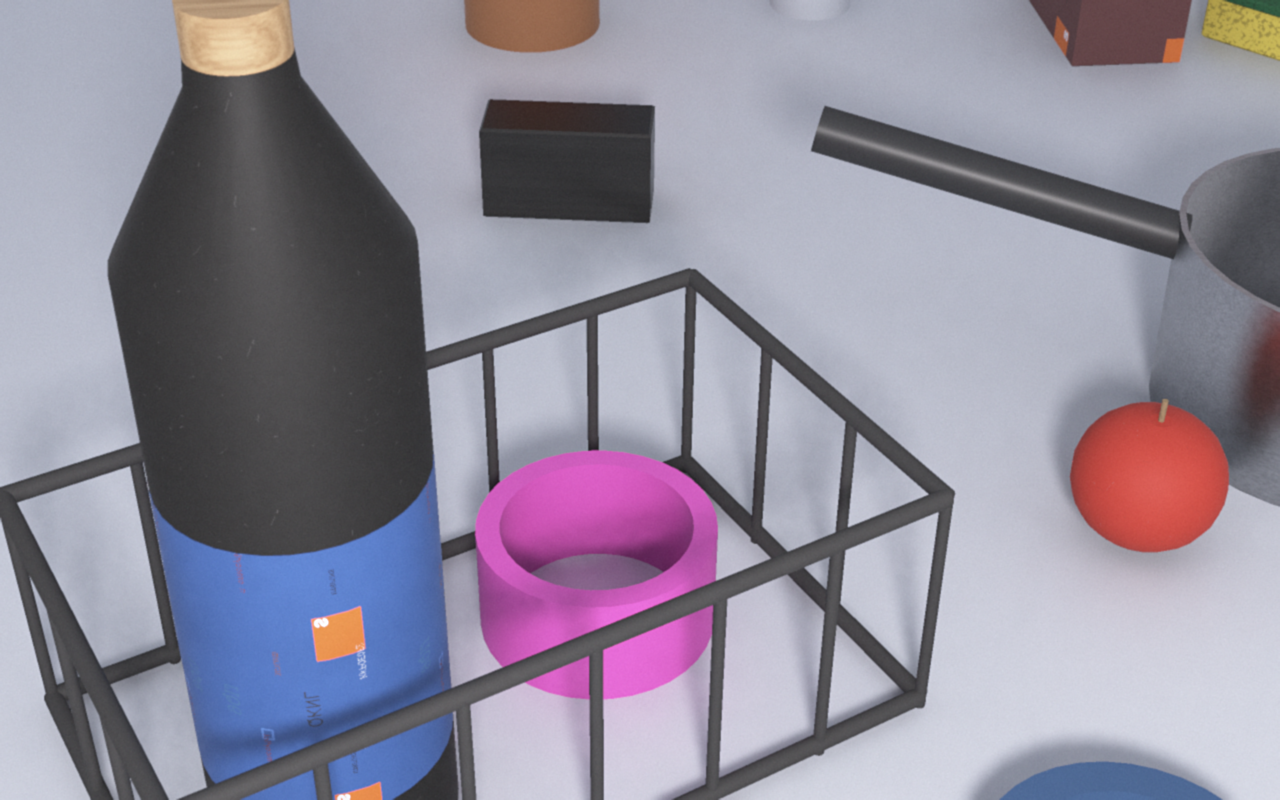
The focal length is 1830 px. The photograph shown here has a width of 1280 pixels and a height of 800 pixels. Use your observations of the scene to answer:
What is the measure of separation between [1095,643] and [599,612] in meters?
0.205

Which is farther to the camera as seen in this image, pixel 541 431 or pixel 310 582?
pixel 541 431

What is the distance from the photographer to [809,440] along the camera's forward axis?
0.839m

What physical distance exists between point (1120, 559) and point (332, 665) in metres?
0.364

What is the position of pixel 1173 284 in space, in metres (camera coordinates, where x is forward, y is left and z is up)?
(0.823, -0.240, 0.052)

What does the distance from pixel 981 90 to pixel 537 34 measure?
0.279 m

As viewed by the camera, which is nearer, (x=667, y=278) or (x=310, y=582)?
(x=310, y=582)

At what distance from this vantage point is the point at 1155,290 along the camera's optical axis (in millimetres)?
944

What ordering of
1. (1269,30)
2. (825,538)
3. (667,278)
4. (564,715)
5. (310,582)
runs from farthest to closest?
(1269,30)
(667,278)
(564,715)
(825,538)
(310,582)

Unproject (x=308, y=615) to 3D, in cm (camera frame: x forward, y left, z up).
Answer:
(55.2, 10.0, -6.5)

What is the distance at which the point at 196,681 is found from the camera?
588mm

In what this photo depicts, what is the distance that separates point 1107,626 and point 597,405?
0.744 feet

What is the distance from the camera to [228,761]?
1.968 feet

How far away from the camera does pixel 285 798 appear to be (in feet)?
1.966

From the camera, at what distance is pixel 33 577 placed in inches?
23.77

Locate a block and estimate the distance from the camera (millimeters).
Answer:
(567, 160), 973 millimeters

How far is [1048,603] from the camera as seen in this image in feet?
2.465

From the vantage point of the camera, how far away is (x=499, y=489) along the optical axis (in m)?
0.732
